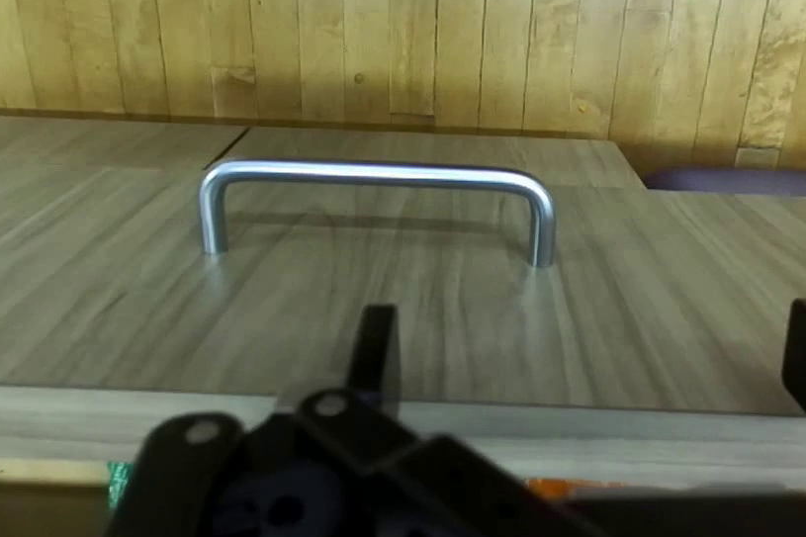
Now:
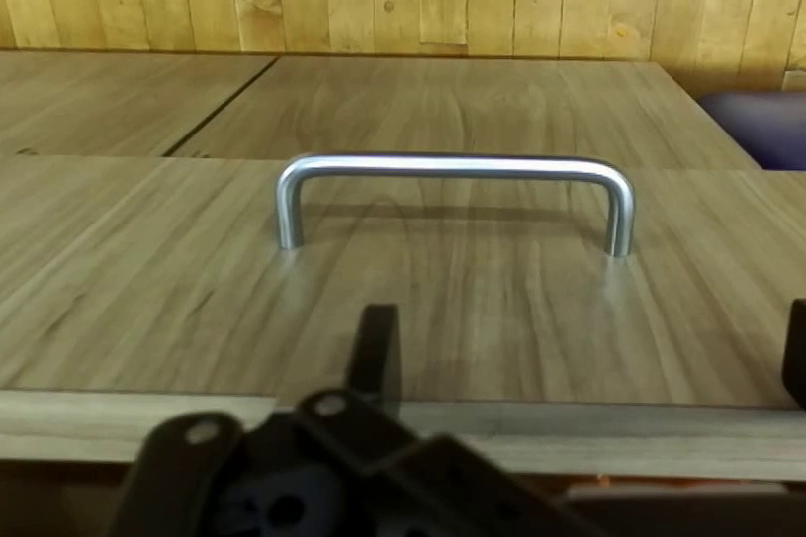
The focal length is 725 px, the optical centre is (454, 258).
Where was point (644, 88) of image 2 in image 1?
[594, 161]
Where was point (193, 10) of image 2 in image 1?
[169, 77]
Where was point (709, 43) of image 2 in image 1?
[665, 120]
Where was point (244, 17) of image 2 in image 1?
[219, 85]
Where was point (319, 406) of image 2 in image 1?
on the gripper
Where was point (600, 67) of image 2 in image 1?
[560, 144]
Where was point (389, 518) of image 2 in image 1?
on the gripper
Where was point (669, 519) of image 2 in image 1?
on the gripper
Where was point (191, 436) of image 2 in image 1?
on the gripper
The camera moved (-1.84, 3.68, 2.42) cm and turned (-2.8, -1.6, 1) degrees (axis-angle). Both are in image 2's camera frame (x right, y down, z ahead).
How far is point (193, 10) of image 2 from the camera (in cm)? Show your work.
Same point in image 1: (169, 77)
Lens distortion: small
Corrected for the turn = (169, 77) rotated by (2.8, 1.6, -1) degrees = (185, 46)
Disparity in y = 46 − 10 = 36 px
Pixels from centre = 46 − 258 = -212 px
Depth = (focal length × move down − pixels from centre × move ahead) ÷ disparity = (725 × 3.68 − (-212) × 2.42) ÷ 36 = (2668 − (-513.04)) ÷ 36 = 3181.04 ÷ 36 = 88.4 cm
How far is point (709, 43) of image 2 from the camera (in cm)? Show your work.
Same point in image 1: (665, 120)
Lens distortion: small
Corrected for the turn = (665, 120) rotated by (2.8, 1.6, -1) degrees = (687, 78)
Disparity in y = 78 − 43 = 35 px
Pixels from centre = 78 − 258 = -180 px
Depth = (focal length × move down − pixels from centre × move ahead) ÷ disparity = (725 × 3.68 − (-180) × 2.42) ÷ 35 = (2668 − (-435.6)) ÷ 35 = 3103.6 ÷ 35 = 88.7 cm
